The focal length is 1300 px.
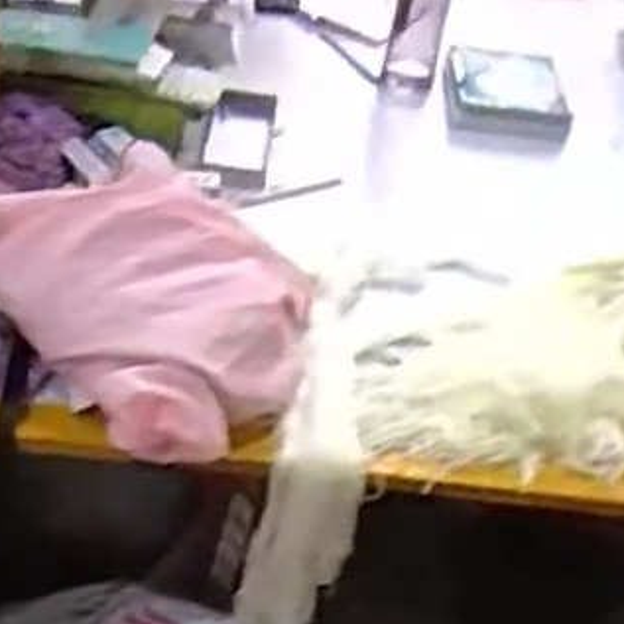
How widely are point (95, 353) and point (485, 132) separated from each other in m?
0.736

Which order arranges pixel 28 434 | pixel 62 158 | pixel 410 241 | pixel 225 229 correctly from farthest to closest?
1. pixel 410 241
2. pixel 62 158
3. pixel 225 229
4. pixel 28 434

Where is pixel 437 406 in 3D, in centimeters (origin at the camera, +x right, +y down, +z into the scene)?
(11.0, 8.4, 117.9)

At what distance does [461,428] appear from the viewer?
1.162 m

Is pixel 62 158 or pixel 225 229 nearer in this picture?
pixel 225 229

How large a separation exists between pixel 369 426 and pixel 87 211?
1.036 feet

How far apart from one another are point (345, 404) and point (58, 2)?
0.623 meters

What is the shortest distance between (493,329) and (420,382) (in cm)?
9.2

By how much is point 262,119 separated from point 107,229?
0.455 meters

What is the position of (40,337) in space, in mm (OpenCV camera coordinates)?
(-236, 22, 1116)

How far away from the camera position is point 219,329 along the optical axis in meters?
1.120

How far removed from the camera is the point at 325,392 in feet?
3.918

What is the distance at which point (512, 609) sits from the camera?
1445 mm

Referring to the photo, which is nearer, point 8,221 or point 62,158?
point 8,221

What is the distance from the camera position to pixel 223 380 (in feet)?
3.571

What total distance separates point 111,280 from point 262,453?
20.0 cm

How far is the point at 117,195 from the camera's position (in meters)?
1.169

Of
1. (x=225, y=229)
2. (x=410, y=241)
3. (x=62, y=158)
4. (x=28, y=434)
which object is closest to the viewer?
(x=28, y=434)

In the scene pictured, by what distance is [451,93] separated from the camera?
65.81 inches

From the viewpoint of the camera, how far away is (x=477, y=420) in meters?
1.163

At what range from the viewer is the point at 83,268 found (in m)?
1.111

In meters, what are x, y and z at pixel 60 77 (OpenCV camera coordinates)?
(-0.280, -0.261, 1.423)

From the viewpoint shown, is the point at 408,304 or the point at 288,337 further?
the point at 408,304
